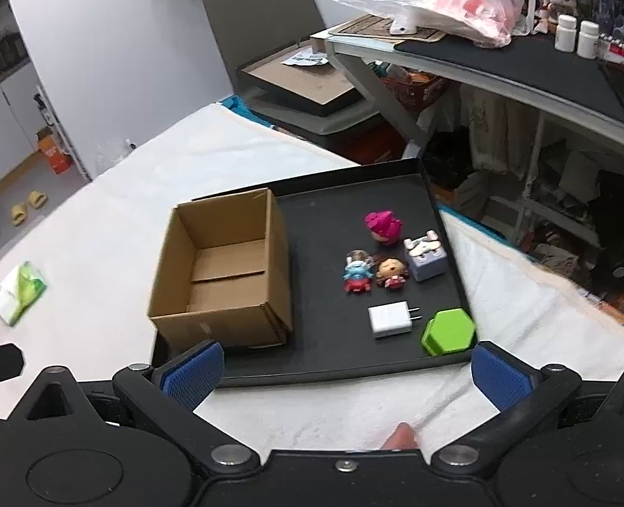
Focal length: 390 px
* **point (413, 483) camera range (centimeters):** 5.0
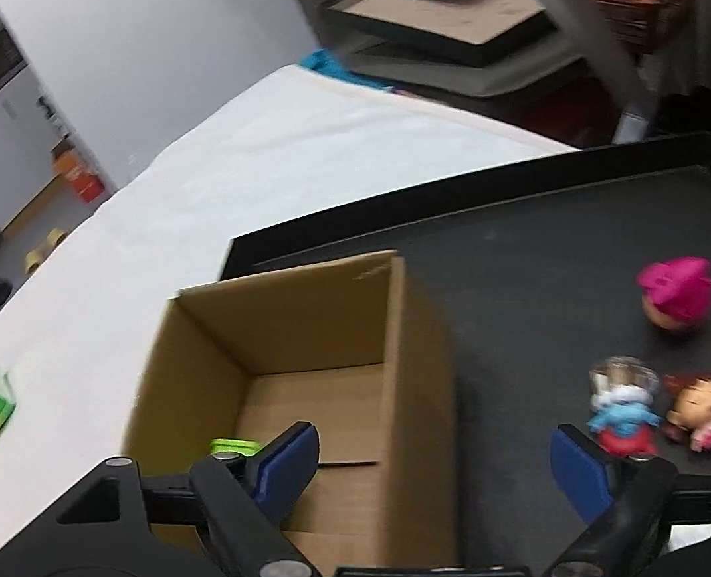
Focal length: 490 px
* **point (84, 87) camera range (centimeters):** 134.6
